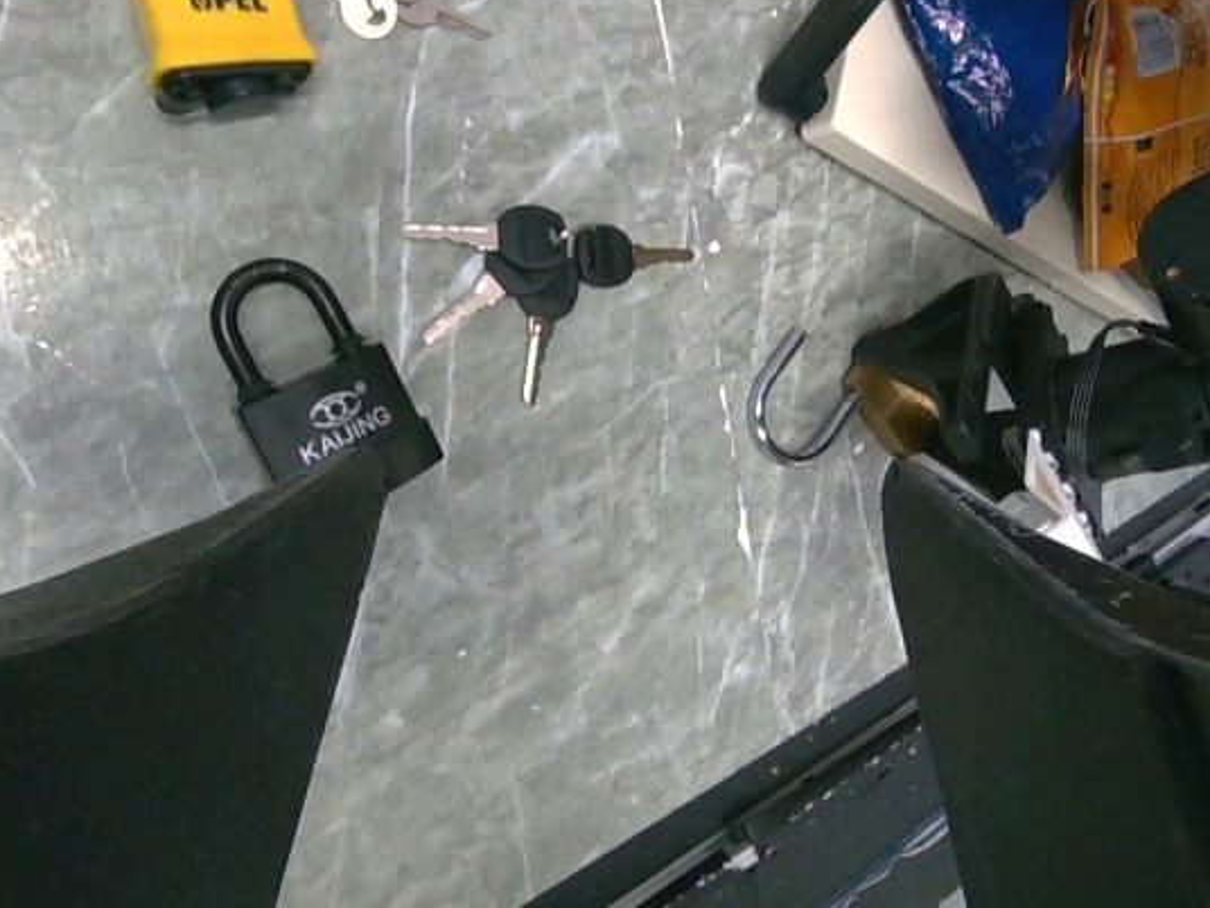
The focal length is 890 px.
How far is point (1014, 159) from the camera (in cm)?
46.6
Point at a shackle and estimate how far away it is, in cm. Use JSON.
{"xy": [269, 269], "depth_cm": 29.4}
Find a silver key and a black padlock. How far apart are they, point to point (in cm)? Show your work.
Silver key: pixel (484, 292), depth ~ 34.8 cm
Black padlock: pixel (344, 405), depth ~ 29.5 cm
Difference in the image plane ~ 5.6 cm
Depth difference = 34.8 - 29.5 = 5.3 cm
Distance = sqrt(difference in the image plane**2 + depth difference**2) = sqrt(5.6**2 + 5.3**2) = 7.7 cm
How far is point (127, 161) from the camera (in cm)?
27.8
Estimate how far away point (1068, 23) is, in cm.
45.4
